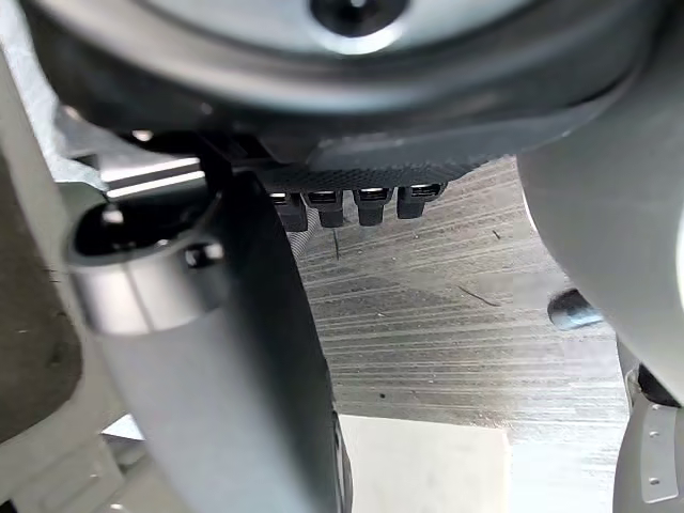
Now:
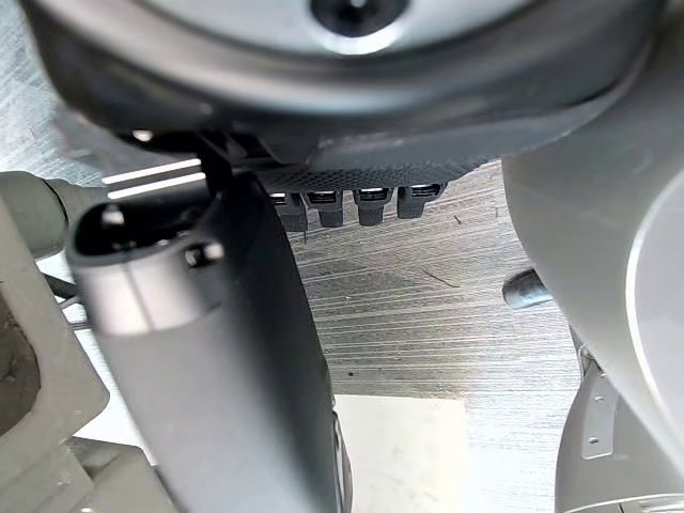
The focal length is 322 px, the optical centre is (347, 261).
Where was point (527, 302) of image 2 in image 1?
[576, 323]
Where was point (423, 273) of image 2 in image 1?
[460, 290]
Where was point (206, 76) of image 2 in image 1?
on the gripper
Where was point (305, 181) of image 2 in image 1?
on the gripper
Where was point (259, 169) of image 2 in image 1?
on the gripper
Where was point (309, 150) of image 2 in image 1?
on the gripper
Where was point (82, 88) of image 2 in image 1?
on the gripper
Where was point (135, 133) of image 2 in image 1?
on the gripper
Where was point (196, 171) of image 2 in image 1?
moved
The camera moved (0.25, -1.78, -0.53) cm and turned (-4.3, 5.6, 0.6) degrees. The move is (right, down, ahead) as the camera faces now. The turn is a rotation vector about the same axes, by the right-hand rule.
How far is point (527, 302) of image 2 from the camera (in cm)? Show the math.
In image 1: (576, 323)
Lens distortion: small
Without the rotation = (576, 323) rotated by (4.3, -5.6, -0.6) degrees = (530, 293)
Shift in y = 293 - 302 = -9 px, too small to triangulate
Depth by eye ≈ 56.9 cm
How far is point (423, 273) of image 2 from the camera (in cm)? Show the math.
In image 1: (460, 290)
Lens distortion: small
Without the rotation = (460, 290) rotated by (4.3, -5.6, -0.6) degrees = (426, 264)
Shift in y = 264 - 273 = -9 px, too small to triangulate
Depth by eye ≈ 64.2 cm
